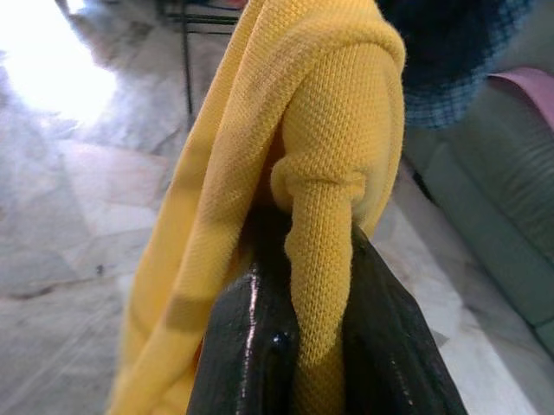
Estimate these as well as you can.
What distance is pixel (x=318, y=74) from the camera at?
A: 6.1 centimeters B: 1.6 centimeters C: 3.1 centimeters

A

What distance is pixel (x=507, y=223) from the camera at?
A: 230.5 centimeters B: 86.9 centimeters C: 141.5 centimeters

B

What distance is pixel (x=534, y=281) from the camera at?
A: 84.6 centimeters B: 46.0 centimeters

A

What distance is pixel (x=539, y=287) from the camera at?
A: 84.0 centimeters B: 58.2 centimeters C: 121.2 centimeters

A

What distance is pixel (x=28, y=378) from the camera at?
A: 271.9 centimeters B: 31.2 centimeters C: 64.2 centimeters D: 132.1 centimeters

C

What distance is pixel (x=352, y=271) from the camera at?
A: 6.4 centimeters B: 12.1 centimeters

A

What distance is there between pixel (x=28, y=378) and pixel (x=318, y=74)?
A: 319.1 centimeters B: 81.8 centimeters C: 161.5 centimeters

B

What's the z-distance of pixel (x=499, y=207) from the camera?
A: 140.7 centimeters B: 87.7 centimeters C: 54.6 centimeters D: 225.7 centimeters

B

